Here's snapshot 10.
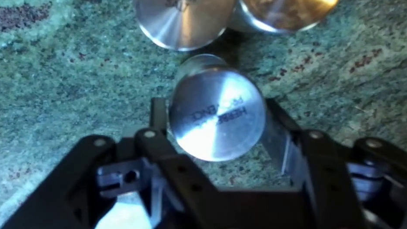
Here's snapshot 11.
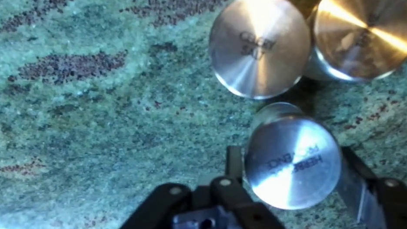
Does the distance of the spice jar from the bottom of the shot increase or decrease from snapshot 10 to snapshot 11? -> Decrease.
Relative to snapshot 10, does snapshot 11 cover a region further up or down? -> Up.
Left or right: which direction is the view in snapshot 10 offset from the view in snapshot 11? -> Right.
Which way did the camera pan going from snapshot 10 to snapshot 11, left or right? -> Left.
